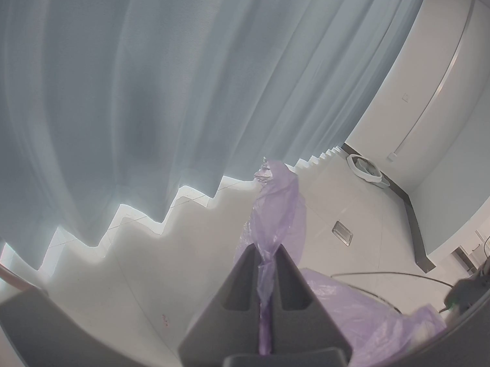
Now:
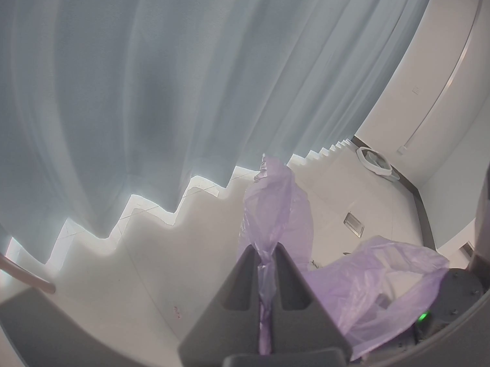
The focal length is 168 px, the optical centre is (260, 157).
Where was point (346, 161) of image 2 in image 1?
[336, 169]
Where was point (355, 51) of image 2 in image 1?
[343, 62]
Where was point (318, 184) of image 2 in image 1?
[307, 193]
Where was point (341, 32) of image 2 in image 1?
[329, 44]
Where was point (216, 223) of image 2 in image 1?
[204, 233]
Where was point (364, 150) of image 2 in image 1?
[354, 157]
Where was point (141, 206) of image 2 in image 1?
[129, 216]
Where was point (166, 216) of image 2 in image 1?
[154, 225]
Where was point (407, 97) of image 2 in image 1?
[397, 104]
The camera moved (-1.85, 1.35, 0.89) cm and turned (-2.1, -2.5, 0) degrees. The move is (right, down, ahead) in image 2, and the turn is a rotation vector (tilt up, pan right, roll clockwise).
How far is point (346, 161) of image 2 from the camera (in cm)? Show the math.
Same point in image 1: (336, 169)
Lens distortion: too large to triangulate
Depth by eye ≈ 134.0 cm
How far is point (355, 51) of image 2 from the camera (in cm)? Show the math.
Same point in image 1: (343, 62)
Lens distortion: too large to triangulate
Depth by eye ≈ 56.2 cm
